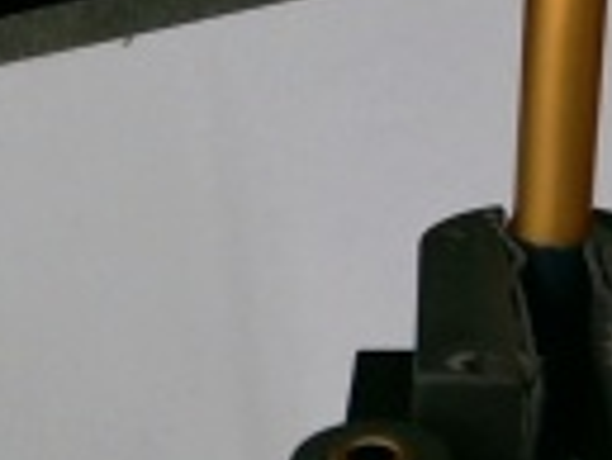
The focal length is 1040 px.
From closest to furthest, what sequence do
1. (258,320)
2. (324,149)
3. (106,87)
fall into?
(258,320), (324,149), (106,87)

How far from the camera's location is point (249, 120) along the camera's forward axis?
33.7 cm

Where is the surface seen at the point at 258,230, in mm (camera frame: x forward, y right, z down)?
(313, -13, 0)

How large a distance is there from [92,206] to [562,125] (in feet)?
0.84

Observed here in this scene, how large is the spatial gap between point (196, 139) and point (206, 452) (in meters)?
0.11

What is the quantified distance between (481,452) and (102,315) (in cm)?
24.2

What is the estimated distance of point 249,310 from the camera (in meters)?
0.30

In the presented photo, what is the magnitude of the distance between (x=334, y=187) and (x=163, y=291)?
2.34 inches

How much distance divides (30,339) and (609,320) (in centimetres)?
24.6

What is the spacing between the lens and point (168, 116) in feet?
1.13

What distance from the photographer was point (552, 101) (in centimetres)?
8.7

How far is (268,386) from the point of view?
285mm

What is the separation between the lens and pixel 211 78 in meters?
0.35

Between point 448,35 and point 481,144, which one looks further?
point 448,35

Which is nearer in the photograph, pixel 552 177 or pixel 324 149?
pixel 552 177

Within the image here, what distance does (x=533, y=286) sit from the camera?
0.09 meters

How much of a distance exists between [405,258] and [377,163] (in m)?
0.04

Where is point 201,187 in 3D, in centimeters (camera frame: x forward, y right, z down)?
(32.6, -3.1, -1.3)

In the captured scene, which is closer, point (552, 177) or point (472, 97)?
point (552, 177)

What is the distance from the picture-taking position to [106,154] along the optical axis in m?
0.34

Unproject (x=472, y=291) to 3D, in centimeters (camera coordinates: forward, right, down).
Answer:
(8.6, 1.4, 0.5)

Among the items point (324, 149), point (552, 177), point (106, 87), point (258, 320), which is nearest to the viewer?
point (552, 177)

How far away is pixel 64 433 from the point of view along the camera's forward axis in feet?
0.94
